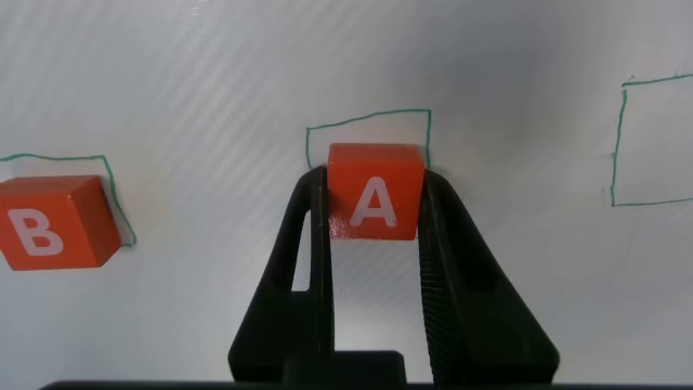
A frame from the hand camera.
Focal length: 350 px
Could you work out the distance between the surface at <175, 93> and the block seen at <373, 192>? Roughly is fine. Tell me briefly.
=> Estimated: 70 millimeters.
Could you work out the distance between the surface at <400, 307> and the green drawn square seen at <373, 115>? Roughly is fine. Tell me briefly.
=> Estimated: 84 millimeters.
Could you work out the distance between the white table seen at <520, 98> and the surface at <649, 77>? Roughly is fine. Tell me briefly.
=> Estimated: 42 millimeters.
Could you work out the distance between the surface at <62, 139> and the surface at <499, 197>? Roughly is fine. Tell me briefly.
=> Estimated: 155 millimeters.
